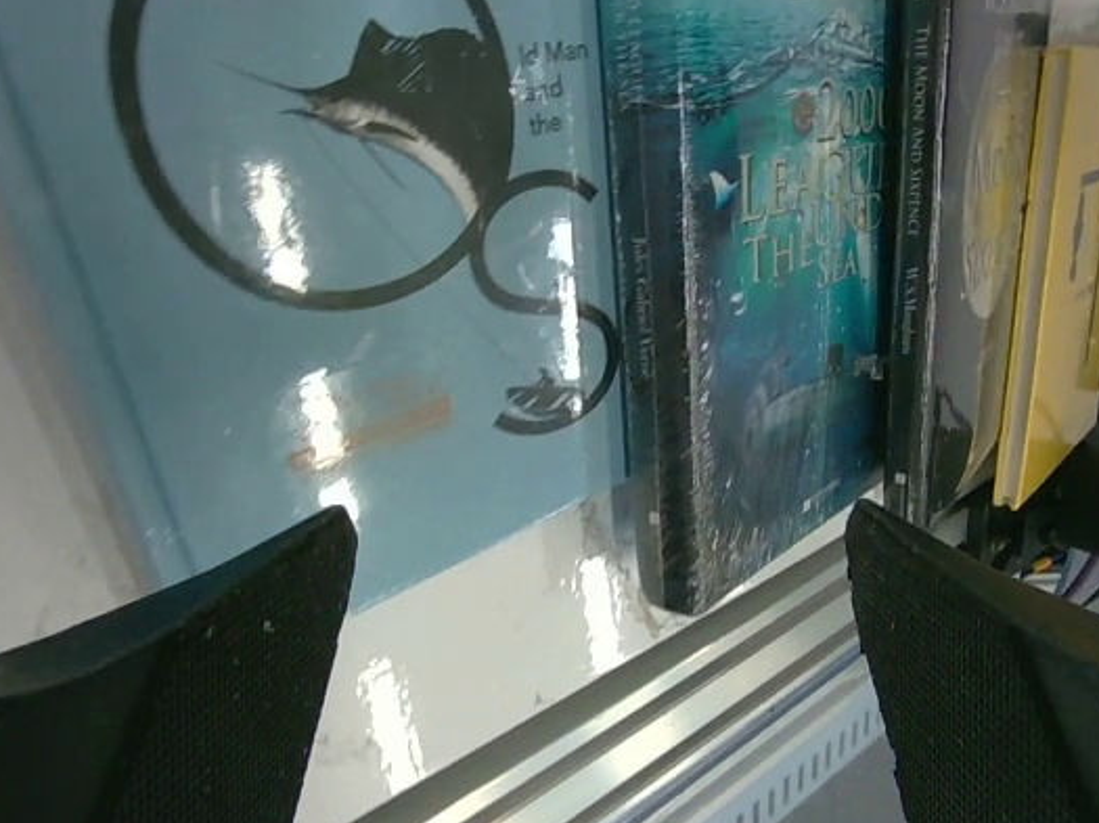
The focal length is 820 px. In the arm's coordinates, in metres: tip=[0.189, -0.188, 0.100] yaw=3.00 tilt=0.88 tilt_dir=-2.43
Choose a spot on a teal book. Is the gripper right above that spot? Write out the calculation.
Teal book: at (744, 13)
Spot straight below the gripper: (402, 425)
Offset right in the picture: about 0.090 m
Offset up in the picture: about 0.104 m
Picture right, in the arm's axes = (cos(yaw), sin(yaw)) = (cos(3.00), sin(3.00)) = (-0.990, 0.141)
Picture up, in the arm's axes = (-sin(yaw), cos(yaw)) = (-0.141, -0.990)
Move = offset right * picture right + offset up * picture up = 0.090 * (-0.990, 0.141) + 0.104 * (-0.141, -0.990) = (-0.104, -0.090) m
Goal = tip + move = (0.189, -0.188) + (-0.104, -0.090) = (0.085, -0.278) m
Distance to move = sqrt((-0.104)^2 + (-0.090)^2) = 0.138 m
Lined up (within 0.02 m)? 0.138 >= 0.02, so no
